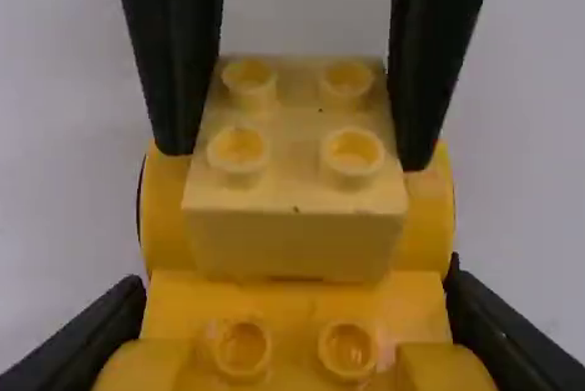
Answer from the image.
how far is the pale yellow block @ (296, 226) off the gripper line vertically in the hand cam
Use cm. Round it. Digits only. Use signs: + is down. Answer: -3
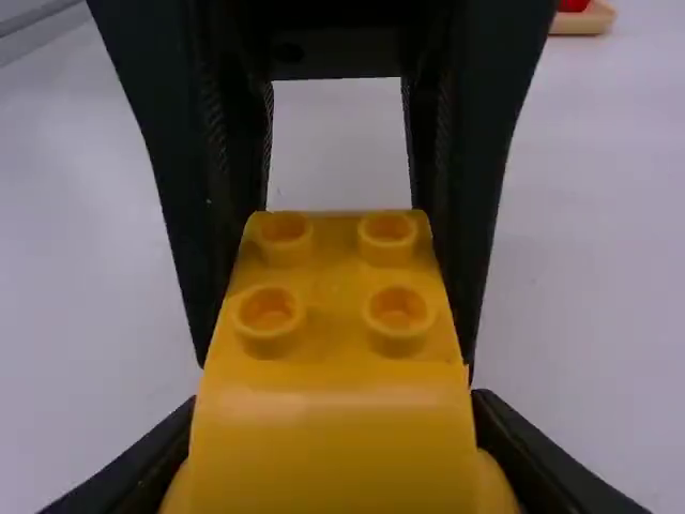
how far is the studded block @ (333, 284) off the gripper line vertically in the hand cam
Use cm. Round it. Digits only. Positive means down. Answer: -4
